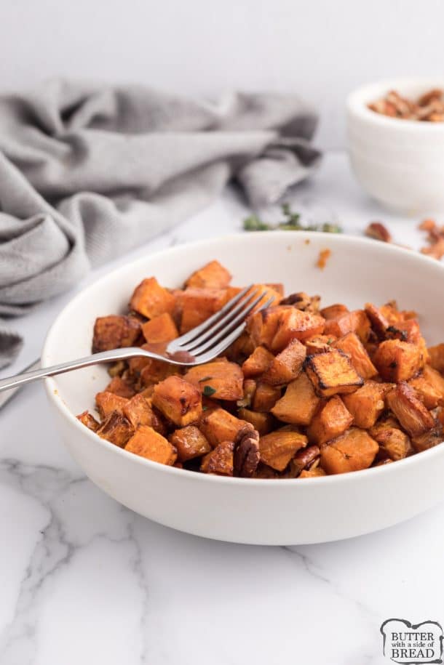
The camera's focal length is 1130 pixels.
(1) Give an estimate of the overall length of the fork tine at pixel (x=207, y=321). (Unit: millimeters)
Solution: 50 millimeters.
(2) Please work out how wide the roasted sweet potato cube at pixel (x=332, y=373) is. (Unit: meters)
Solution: 0.020 meters.
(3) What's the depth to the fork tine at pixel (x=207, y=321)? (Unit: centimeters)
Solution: 54.1 centimeters.
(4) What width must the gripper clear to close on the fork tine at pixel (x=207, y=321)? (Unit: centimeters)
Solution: 0.4 centimeters.
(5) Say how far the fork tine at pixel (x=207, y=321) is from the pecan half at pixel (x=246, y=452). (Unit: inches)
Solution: 4.4 inches.
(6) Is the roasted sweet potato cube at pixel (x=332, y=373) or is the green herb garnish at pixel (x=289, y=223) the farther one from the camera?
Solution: The green herb garnish.
